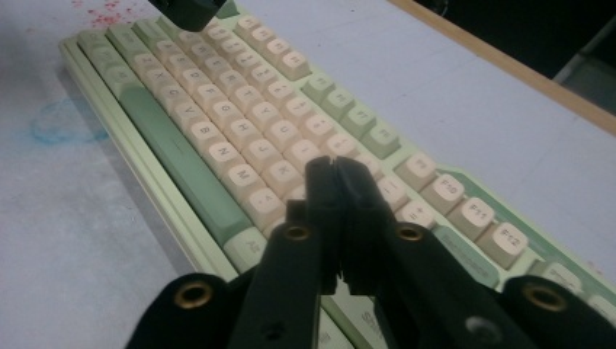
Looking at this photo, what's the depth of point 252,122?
19.3 centimeters.
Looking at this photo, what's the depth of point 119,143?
17.8 centimeters.
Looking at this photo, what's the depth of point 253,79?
21.0 centimeters.
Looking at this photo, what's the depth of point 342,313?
12.8 centimeters.
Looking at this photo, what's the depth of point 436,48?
36.0 centimeters.
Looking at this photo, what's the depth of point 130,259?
15.4 centimeters.
